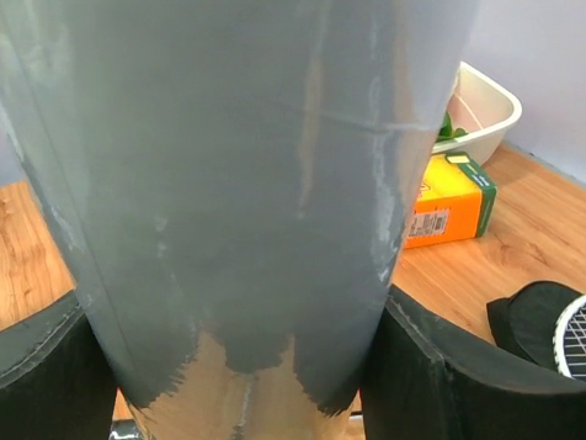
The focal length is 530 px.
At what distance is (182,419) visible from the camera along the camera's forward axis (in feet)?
0.34

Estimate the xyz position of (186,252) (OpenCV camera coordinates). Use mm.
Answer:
(-14, 4, 69)

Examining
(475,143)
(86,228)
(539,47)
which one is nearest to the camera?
(86,228)

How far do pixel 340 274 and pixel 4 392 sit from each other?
5.1 centimetres

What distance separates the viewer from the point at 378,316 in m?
0.10

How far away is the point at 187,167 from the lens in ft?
0.19

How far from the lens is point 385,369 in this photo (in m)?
0.11

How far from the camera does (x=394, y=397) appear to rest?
106 mm

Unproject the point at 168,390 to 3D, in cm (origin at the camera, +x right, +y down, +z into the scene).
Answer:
(-2.4, 3.2, 9.7)

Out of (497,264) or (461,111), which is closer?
(497,264)

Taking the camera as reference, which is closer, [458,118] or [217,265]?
[217,265]

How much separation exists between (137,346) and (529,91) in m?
0.72

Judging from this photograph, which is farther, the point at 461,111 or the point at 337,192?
the point at 461,111

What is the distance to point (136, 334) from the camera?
0.09m

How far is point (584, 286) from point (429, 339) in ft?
1.69

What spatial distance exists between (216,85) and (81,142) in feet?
0.06

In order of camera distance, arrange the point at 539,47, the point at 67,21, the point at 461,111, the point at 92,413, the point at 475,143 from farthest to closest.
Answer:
the point at 461,111, the point at 539,47, the point at 475,143, the point at 92,413, the point at 67,21

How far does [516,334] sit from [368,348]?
0.41m

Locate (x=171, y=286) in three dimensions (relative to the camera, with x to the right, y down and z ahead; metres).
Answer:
(-0.017, 0.009, 0.074)

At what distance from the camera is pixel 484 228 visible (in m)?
0.59

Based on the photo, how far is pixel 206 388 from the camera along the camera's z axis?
94mm

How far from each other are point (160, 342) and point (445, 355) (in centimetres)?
4.6

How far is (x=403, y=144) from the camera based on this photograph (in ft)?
0.22
